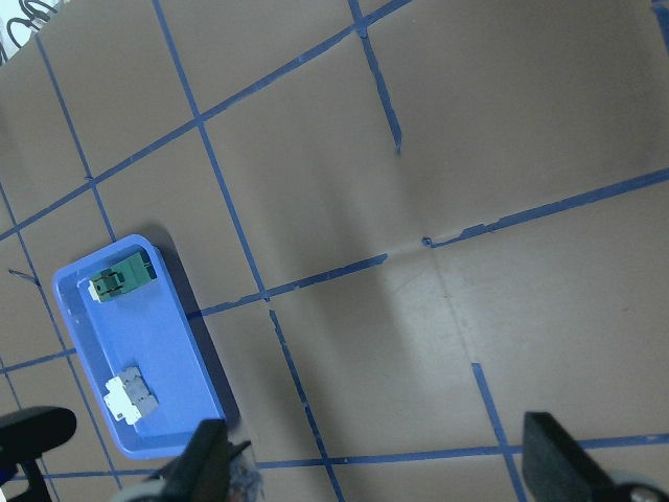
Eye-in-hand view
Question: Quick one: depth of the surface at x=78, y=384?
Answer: Depth: 86.7 centimeters.

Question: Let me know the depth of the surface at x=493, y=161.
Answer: 46.7 centimeters or so.

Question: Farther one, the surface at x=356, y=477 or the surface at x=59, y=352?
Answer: The surface at x=59, y=352, by depth.

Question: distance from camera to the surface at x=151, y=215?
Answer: Roughly 69.3 centimeters from the viewpoint.

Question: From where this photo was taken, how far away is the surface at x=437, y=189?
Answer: 49.8 centimeters.

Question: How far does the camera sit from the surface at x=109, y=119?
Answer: The camera is 69.0 centimeters from the surface at x=109, y=119.

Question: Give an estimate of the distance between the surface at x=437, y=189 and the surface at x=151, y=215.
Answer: Close to 41.6 centimeters.

